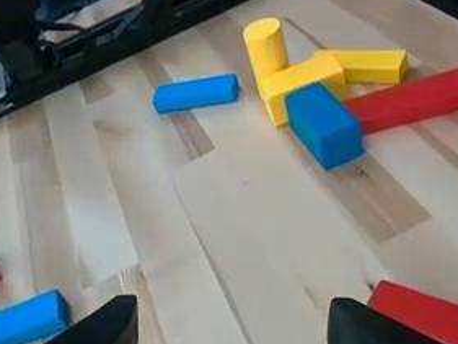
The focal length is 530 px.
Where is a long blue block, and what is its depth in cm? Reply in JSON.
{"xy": [178, 95], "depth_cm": 47.4}
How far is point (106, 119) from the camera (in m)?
0.510
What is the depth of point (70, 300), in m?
0.366
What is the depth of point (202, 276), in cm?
34.3
